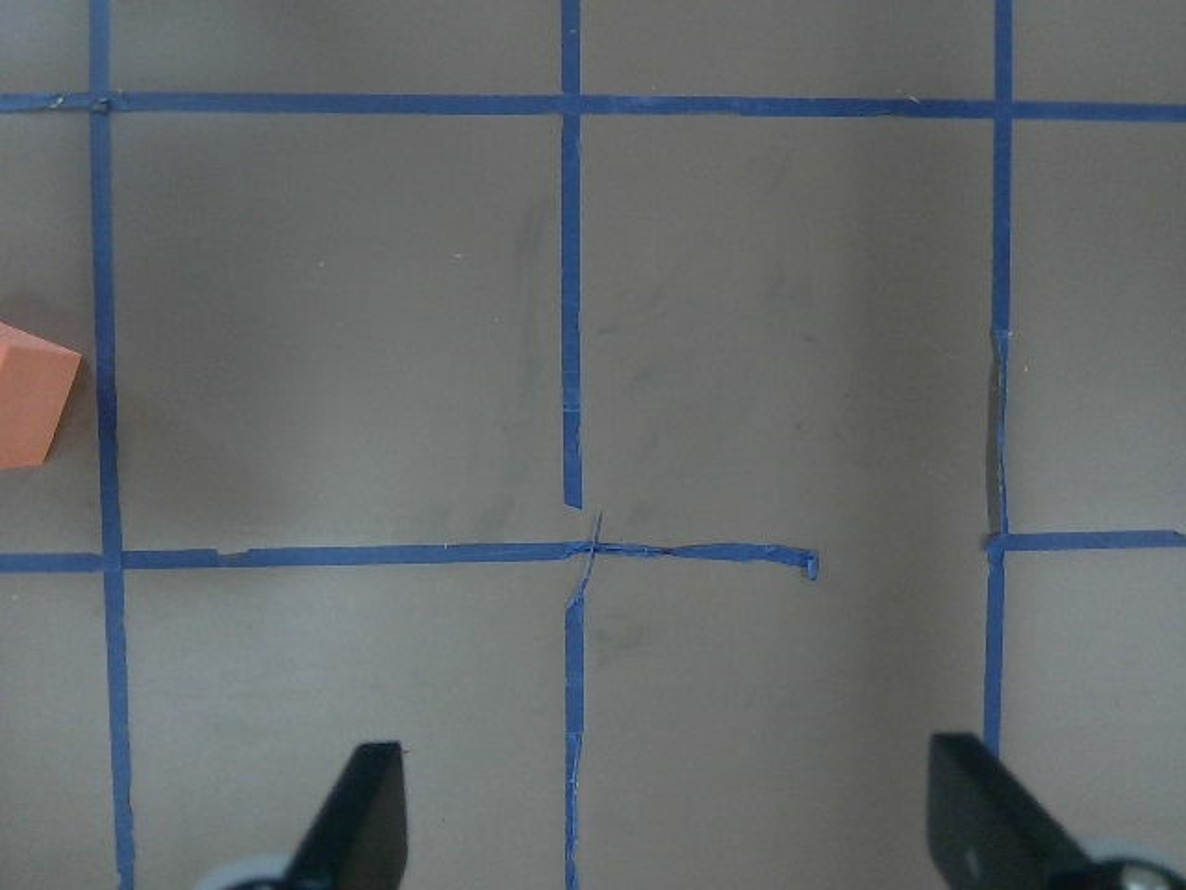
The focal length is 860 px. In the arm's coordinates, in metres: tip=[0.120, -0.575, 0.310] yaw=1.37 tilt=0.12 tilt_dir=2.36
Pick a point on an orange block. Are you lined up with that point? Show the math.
Orange block: pixel (39, 369)
Going straight down, the gripper lands at: (587, 556)
Gap right in the image ≈ -0.262 m
Gap up in the image ≈ 0.103 m
Image right, in the arm's axes = (cos(yaw), sin(yaw)) = (cos(1.37), sin(1.37)) = (0.199, 0.980)
Image up, in the arm's axes = (-sin(yaw), cos(yaw)) = (-0.980, 0.199)
Move = gap right * image right + gap up * image up = -0.262 * (0.199, 0.980) + 0.103 * (-0.980, 0.199) = (-0.153, -0.236) m
New position = tip + move = (0.120, -0.575) + (-0.153, -0.236) = (-0.033, -0.811) m
Distance to move = sqrt((-0.153)^2 + (-0.236)^2) = 0.281 m
Lined up (within 0.02 m)? 0.281 >= 0.02, so no
